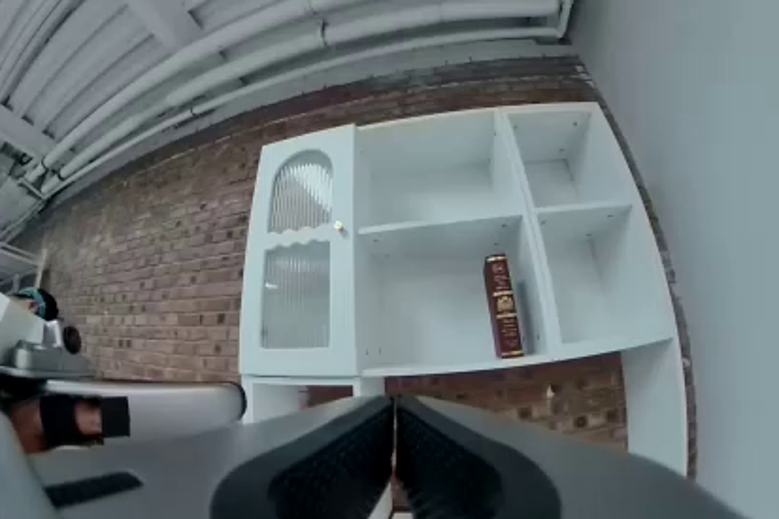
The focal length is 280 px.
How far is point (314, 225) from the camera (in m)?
0.675
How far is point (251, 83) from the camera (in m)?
1.207
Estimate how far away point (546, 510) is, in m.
0.041
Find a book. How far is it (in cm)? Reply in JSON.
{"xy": [502, 304], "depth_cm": 57.8}
